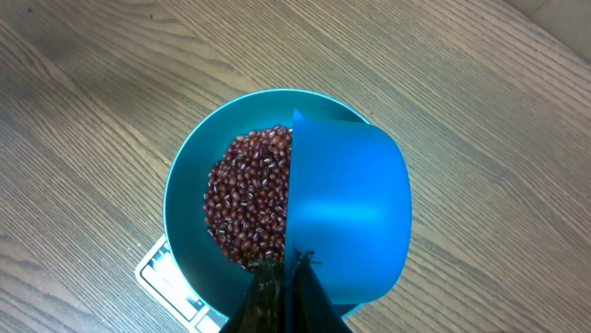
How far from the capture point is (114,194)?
307 mm

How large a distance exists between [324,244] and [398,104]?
257 mm

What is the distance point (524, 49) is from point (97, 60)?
466mm

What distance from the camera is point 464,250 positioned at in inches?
11.93

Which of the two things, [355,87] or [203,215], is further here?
[355,87]

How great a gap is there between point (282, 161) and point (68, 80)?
0.258m

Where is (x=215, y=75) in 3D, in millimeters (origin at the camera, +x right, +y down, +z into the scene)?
(-83, -96, 320)

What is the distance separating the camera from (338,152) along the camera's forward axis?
0.109 meters

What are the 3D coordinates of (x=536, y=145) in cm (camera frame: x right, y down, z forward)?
(25.7, -2.1, 31.4)

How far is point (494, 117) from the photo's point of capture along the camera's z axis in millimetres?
317

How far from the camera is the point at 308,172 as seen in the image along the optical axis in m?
0.103

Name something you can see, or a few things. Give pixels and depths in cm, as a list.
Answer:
- beans (247, 200): 24.7 cm
- small blue scoop (351, 208): 10.1 cm

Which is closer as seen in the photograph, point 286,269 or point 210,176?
point 286,269

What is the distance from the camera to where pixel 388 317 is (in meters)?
0.296

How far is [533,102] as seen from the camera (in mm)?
319

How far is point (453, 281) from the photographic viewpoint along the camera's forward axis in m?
0.300

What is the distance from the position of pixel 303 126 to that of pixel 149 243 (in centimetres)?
25.6
